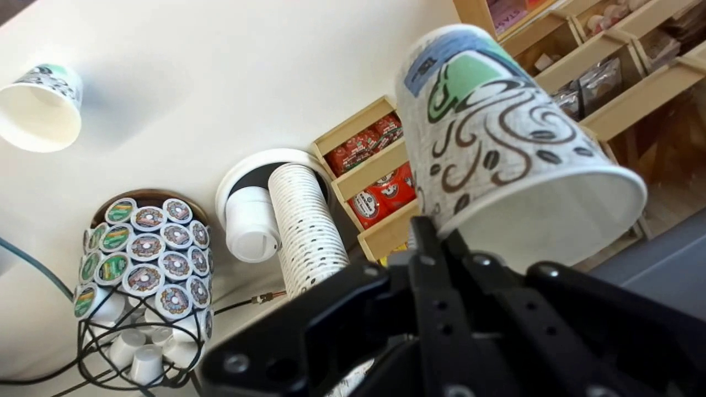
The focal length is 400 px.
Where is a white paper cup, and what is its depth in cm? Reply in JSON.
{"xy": [485, 132], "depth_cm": 14.6}
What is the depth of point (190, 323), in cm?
55.8
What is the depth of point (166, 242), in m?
0.609
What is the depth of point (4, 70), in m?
0.529
